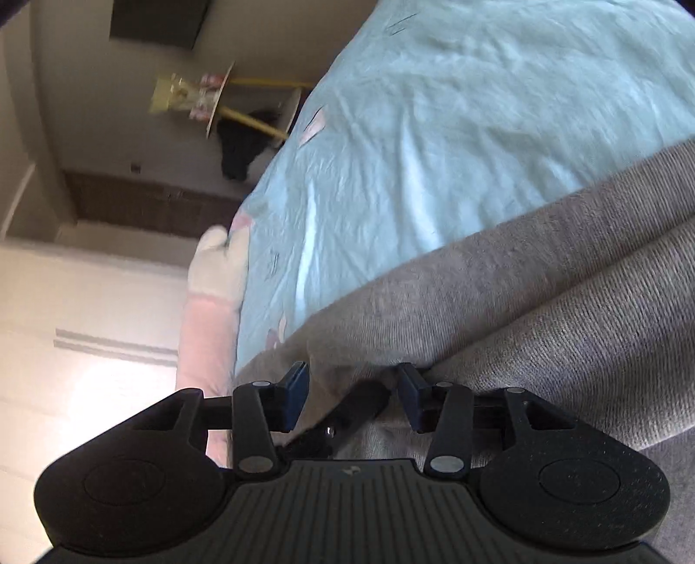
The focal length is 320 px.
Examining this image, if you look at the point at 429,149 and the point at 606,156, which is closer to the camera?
the point at 606,156

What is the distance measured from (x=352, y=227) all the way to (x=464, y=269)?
0.14 meters

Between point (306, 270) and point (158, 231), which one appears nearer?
point (306, 270)

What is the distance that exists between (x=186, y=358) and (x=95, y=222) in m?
3.12

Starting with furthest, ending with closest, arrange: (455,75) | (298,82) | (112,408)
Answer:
(298,82) → (112,408) → (455,75)

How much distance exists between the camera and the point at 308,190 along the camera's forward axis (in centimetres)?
36.5

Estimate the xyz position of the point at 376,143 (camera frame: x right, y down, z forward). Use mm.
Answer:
(19, -117, 234)

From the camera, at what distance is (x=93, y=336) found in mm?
1260

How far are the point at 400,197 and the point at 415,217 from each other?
2.2cm

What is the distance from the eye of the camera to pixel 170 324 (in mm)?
1487

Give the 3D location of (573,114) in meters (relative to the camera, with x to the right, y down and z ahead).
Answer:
(0.091, -0.073, 0.094)

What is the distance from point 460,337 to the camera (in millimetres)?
134

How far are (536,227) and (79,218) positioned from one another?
3742mm

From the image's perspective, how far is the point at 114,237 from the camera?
266.2 cm

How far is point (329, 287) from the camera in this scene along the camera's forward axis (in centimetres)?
28.8

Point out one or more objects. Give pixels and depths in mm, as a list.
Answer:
- pants (543, 282): 100 mm
- yellow-legged side stand (255, 123): 1483 mm
- pink-and-white plush toy (215, 295): 629 mm

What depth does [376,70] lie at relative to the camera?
24.6 cm

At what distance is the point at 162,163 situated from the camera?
83.15 inches
